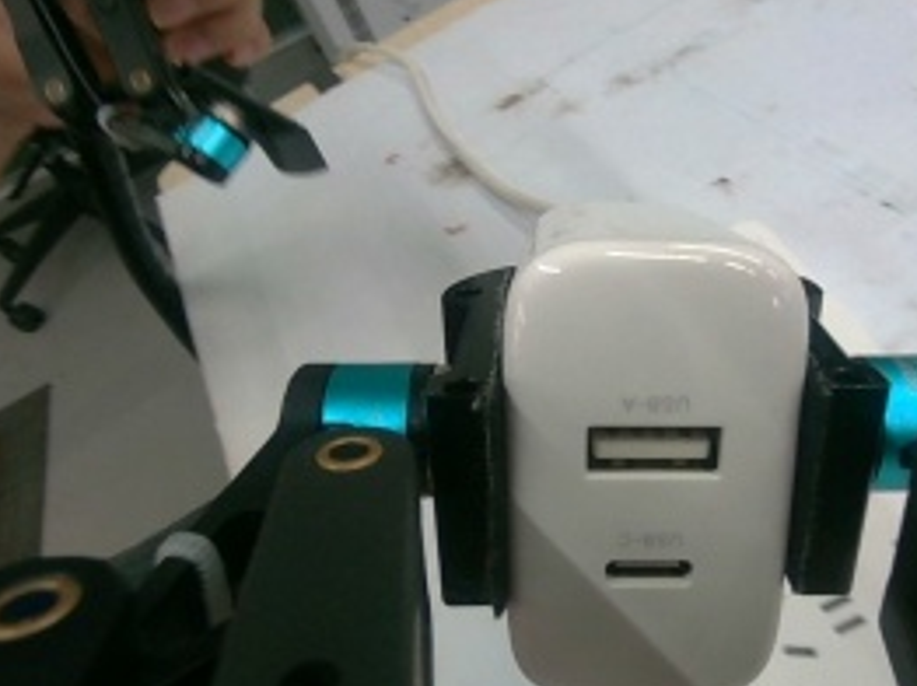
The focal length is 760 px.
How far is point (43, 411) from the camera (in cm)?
142.7
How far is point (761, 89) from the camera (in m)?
0.39
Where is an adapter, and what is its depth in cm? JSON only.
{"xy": [659, 316], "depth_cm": 8.6}
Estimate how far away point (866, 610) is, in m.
0.19
